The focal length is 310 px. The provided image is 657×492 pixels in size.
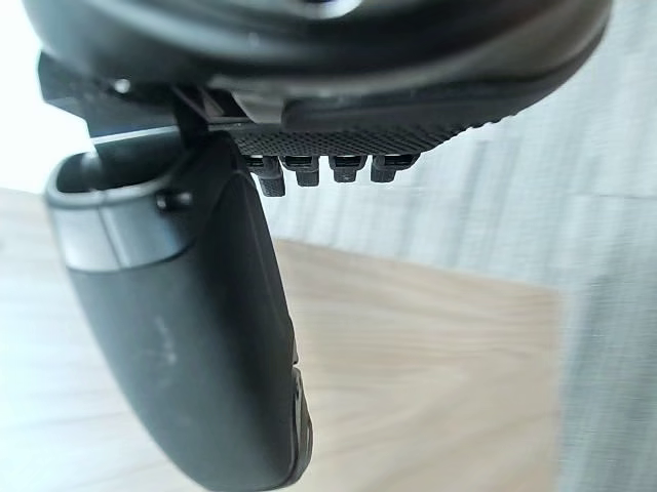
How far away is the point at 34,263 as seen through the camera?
118 mm

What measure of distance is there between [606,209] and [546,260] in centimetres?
12.9

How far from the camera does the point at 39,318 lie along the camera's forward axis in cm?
11.8

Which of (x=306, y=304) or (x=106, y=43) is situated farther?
(x=306, y=304)

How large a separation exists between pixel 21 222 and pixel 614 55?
33.88 inches

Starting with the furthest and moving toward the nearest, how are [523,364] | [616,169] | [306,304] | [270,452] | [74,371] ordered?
[616,169]
[523,364]
[306,304]
[74,371]
[270,452]

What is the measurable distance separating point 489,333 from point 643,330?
38.5cm

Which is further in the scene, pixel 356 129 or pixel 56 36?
pixel 356 129

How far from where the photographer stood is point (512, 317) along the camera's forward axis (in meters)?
0.328

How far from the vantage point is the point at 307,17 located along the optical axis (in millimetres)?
42

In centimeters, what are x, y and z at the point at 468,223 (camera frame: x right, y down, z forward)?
(32.8, -6.2, 75.3)

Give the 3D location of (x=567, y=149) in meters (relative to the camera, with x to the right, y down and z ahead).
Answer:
(0.460, -0.198, 0.608)

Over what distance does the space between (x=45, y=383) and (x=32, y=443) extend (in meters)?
0.023

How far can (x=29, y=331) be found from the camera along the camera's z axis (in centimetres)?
11.6

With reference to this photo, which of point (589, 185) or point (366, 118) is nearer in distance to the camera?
point (366, 118)

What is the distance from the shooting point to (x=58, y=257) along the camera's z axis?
0.406 ft

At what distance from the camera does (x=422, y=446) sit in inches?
9.57

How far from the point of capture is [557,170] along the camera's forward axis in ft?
2.020

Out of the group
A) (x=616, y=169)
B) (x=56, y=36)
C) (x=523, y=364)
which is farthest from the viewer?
(x=616, y=169)

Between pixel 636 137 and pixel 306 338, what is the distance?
0.682 meters

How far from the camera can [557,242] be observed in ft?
1.961

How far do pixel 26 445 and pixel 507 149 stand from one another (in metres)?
0.839

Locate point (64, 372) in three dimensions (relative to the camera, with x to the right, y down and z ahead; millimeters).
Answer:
(-107, 49, 122)
